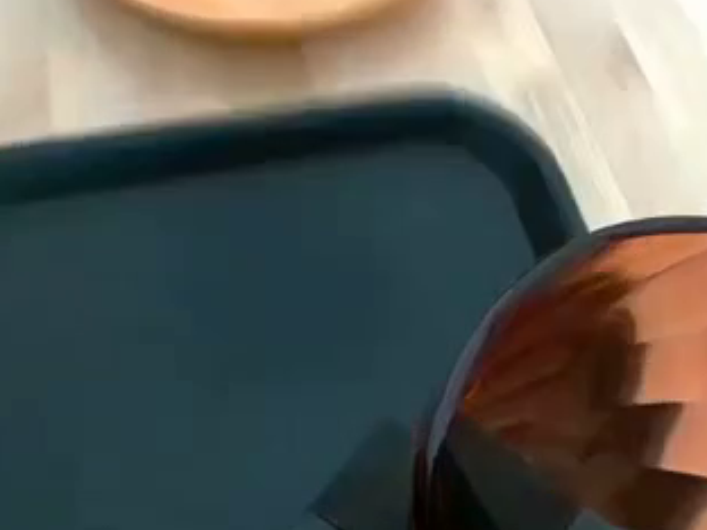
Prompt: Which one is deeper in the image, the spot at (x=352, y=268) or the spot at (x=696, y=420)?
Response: spot at (x=352, y=268)

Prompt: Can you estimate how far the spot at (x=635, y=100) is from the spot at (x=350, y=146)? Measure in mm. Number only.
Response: 163

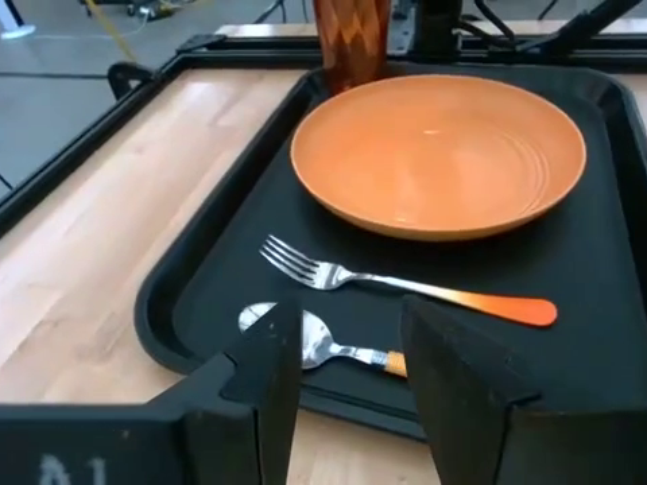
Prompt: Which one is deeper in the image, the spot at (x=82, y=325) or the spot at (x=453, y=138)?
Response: spot at (x=453, y=138)

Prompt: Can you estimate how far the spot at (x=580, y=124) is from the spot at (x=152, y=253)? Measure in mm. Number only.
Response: 442

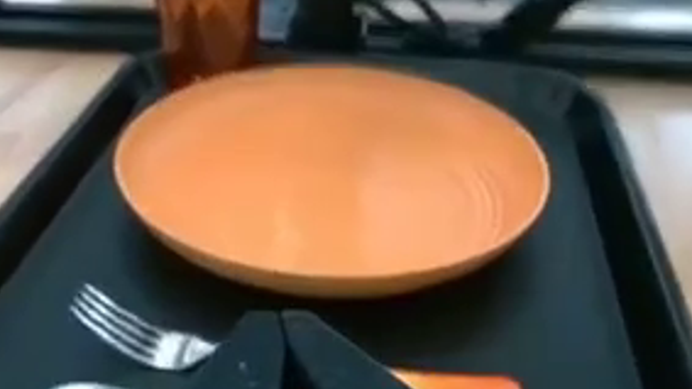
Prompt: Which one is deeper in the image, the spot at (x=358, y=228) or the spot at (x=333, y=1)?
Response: spot at (x=333, y=1)

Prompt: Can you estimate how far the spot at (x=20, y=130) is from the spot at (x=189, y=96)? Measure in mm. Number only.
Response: 142

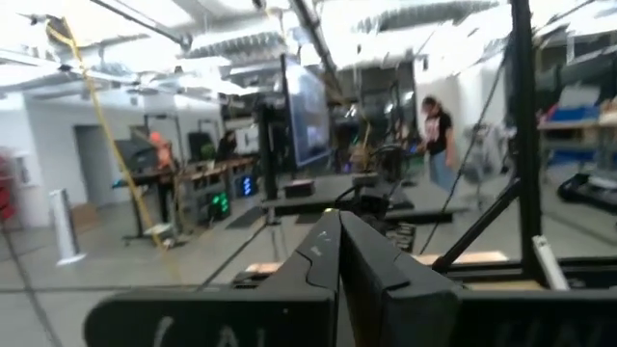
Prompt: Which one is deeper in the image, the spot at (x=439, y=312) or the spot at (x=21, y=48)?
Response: spot at (x=21, y=48)

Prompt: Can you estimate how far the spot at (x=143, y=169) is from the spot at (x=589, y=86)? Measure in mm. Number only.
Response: 6589

